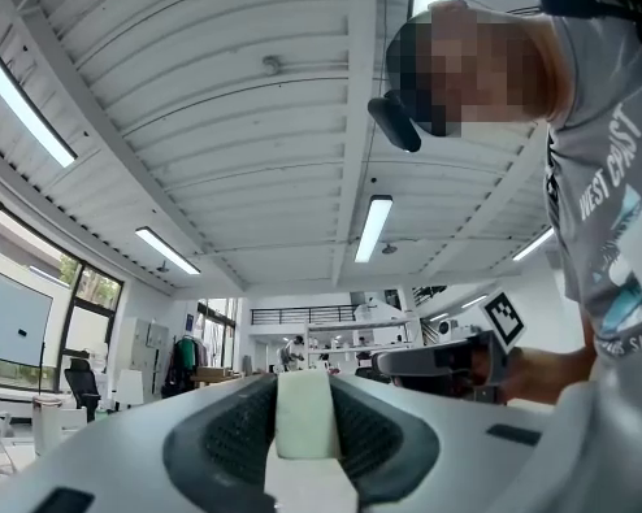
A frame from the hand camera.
Input: how far away is the spot at [147, 195] from the camera in this shot
Answer in a sentence.
Output: The camera is separated from the spot at [147, 195] by 4.8 feet.
Input: how far away is the spot at [423, 256] from the camera in this shot
Answer in a sentence.
Output: The camera is separated from the spot at [423, 256] by 11.7 feet.
Input: how far away is the spot at [296, 244] from the camera in this shot
Answer in a sentence.
Output: The camera is separated from the spot at [296, 244] by 9.4 feet.
Input: how far away is the spot at [303, 243] from the camera in this shot
Answer in a sentence.
Output: The camera is separated from the spot at [303, 243] by 9.4 feet.
Input: how far away is the spot at [283, 247] from the camera in this shot
Answer in a sentence.
Output: The camera is separated from the spot at [283, 247] by 9.4 feet.
Input: how far away is the spot at [459, 291] from the camera in this shot
Answer in a sentence.
Output: The camera is separated from the spot at [459, 291] by 18.1 feet.
